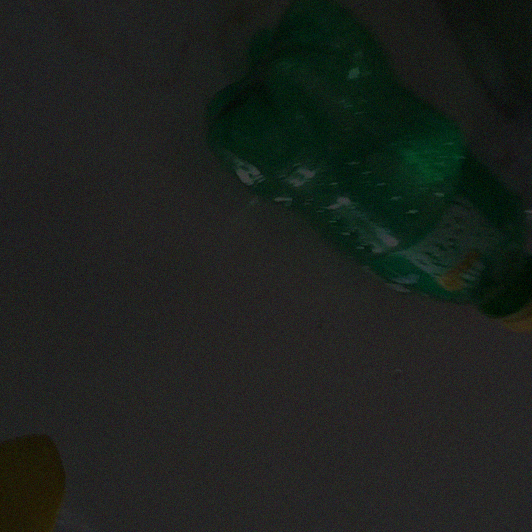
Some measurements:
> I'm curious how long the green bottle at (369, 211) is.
Approximately 14.5 cm
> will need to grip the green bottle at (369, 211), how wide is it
Approximately 5.4 cm
